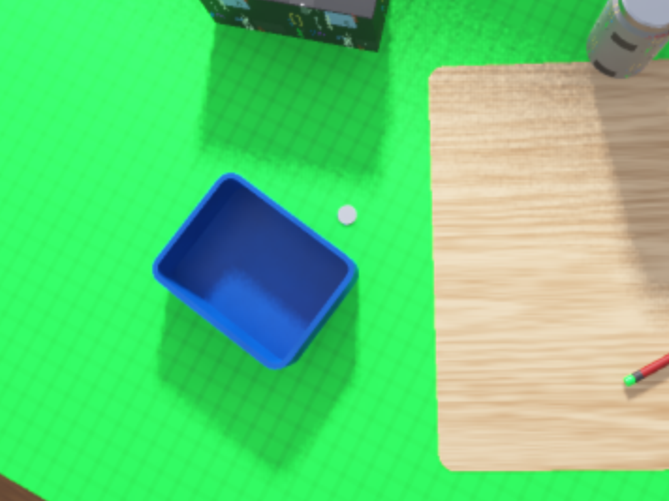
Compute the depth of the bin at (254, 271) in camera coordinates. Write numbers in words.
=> seven hundred fifty-seven millimetres
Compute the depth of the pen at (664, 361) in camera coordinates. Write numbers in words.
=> seven hundred millimetres
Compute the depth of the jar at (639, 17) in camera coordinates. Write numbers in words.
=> six hundred six millimetres
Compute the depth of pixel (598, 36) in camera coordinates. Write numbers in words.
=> six hundred eighty-eight millimetres
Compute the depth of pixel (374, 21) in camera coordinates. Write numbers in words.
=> six hundred ninety-six millimetres
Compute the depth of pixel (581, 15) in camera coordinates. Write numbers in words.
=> seven hundred forty-seven millimetres
